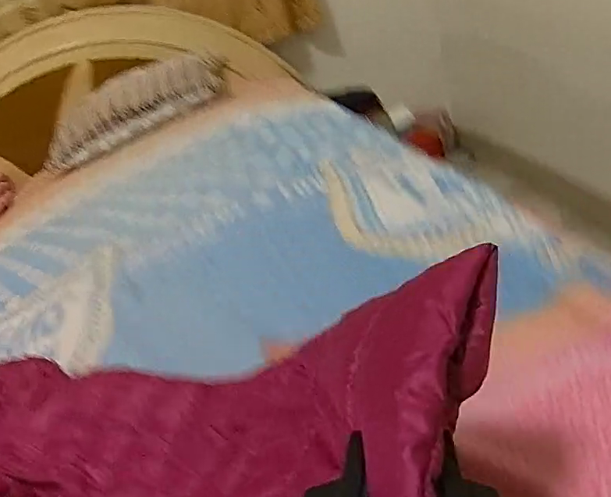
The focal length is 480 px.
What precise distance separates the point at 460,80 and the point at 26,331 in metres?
1.695

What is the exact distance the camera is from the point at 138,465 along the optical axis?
270 millimetres

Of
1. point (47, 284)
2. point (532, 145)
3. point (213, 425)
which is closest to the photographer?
point (213, 425)

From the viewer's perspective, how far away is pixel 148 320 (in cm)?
44.1

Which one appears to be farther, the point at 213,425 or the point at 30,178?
the point at 30,178

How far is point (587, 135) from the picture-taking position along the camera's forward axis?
1.143 metres

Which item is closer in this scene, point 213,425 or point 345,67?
point 213,425

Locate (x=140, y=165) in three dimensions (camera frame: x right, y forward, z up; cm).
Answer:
(-37.2, 102.0, 19.2)

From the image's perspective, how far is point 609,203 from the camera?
1.146 metres

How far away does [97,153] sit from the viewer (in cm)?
134.6

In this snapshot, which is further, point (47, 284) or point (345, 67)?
point (345, 67)

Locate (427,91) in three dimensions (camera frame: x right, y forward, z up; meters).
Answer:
(0.482, 1.884, 0.668)

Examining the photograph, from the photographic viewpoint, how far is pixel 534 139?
140.4 centimetres

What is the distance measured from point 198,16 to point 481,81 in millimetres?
1039

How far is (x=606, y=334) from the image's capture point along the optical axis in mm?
249

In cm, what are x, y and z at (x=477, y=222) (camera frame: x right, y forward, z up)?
(15.2, 40.7, 2.6)

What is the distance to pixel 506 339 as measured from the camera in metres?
0.278

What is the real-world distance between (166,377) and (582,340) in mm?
289

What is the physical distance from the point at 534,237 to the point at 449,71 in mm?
1626

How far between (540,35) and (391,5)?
28.88 inches

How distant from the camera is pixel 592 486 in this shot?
174mm

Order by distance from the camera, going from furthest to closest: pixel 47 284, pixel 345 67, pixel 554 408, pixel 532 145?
1. pixel 345 67
2. pixel 532 145
3. pixel 47 284
4. pixel 554 408
